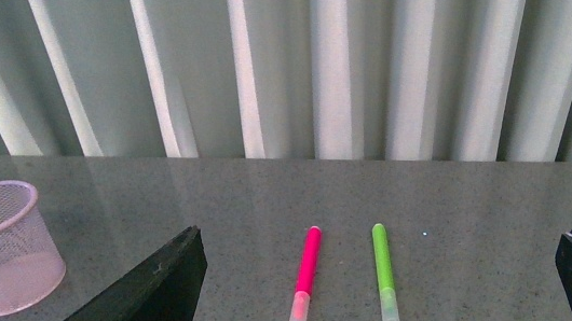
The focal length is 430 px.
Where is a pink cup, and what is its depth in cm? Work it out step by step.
Location: (19, 253)
Opposite edges: (29, 183), (29, 306)
Size in the image = 306 - 183 = 123 px
Actual size ≈ 11.9 cm
Depth = focal length * actual size / size in the image = 430 * 11.9 / 123 = 41.6 cm
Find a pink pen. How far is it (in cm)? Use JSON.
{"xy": [307, 270], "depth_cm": 44.0}
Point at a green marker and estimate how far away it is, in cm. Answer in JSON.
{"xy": [383, 270], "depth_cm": 44.1}
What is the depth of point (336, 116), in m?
0.634
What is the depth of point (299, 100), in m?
0.659
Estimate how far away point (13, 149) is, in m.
0.679
